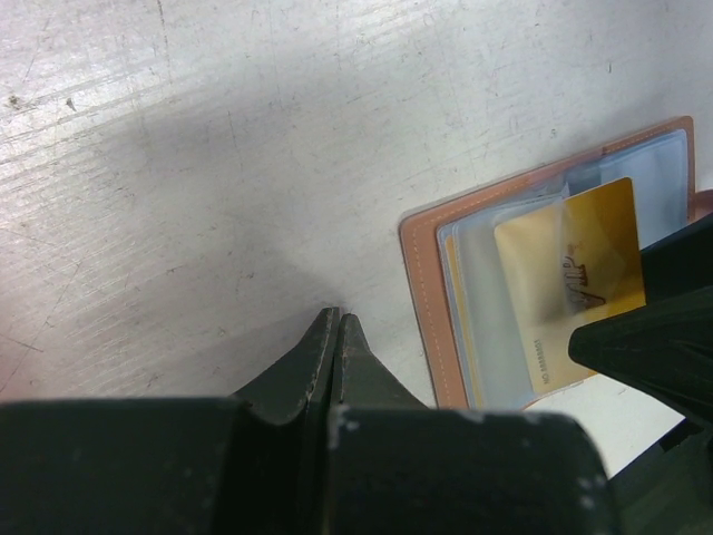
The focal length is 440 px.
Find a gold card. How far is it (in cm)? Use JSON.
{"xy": [570, 256], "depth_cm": 17.0}
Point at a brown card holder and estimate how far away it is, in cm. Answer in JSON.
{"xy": [419, 240], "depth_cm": 16.0}
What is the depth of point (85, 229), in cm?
11.7
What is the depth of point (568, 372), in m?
0.188
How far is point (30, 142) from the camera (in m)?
0.108
